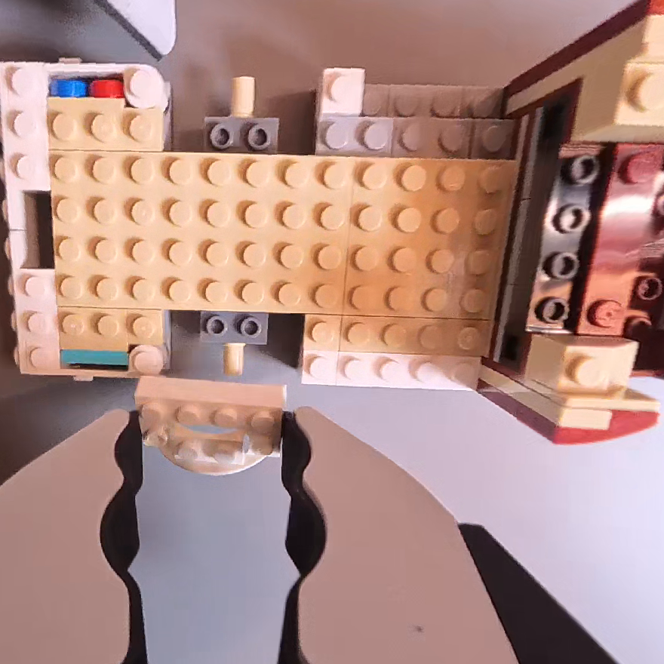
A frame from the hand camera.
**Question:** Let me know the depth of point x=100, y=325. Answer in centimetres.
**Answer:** Roughly 13.3 cm

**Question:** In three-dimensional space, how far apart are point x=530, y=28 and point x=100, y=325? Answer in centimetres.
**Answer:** Roughly 11.5 cm

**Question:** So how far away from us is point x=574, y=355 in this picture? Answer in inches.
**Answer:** Roughly 4.4 in

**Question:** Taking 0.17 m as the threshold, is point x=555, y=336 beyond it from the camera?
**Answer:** No

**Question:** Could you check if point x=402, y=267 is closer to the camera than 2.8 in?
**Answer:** No

